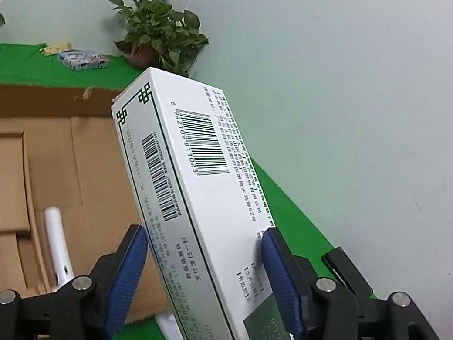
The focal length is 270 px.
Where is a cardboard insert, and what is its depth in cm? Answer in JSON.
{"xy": [1, 182], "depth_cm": 27.1}
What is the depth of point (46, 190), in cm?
35.0
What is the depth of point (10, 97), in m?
0.336
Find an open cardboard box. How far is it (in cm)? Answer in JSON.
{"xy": [96, 130], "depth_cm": 45.3}
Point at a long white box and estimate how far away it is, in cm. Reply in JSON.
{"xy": [197, 199], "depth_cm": 10.7}
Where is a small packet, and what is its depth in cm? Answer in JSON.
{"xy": [83, 61], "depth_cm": 93.5}
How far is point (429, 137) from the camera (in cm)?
46.1
